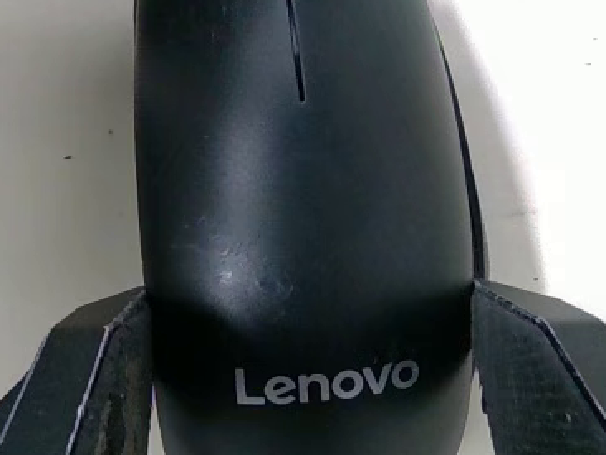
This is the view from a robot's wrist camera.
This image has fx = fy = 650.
camera-to-spot at (527, 444) distance: 3.1 in
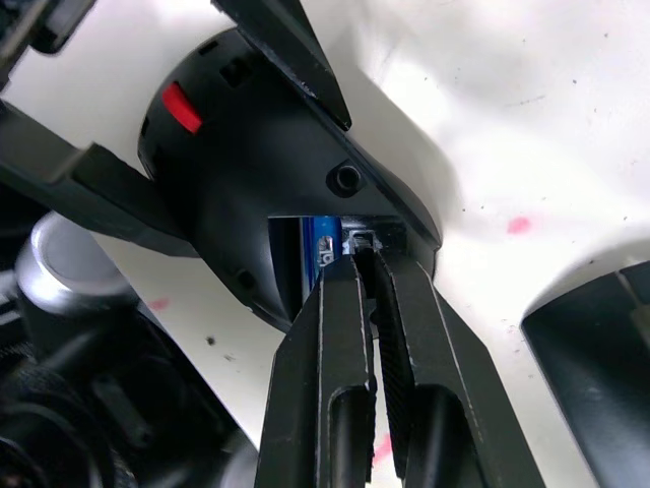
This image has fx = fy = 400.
camera-to-spot at (23, 421) distance: 9.3 in
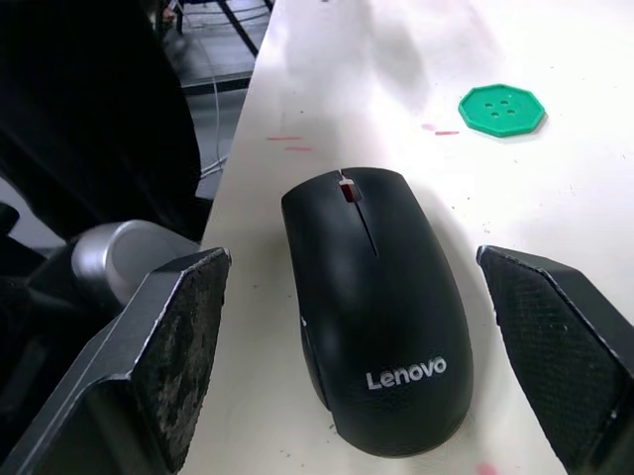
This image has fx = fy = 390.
camera-to-spot at (283, 43) distance: 12.7 in
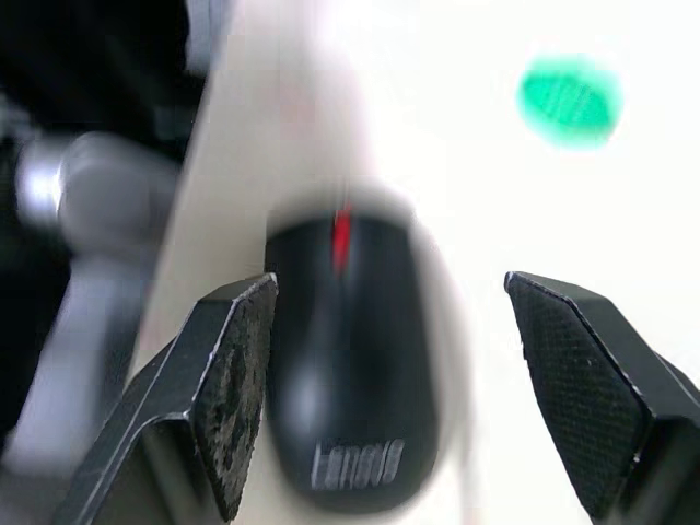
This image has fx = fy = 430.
camera-to-spot at (318, 30) distance: 8.6 in
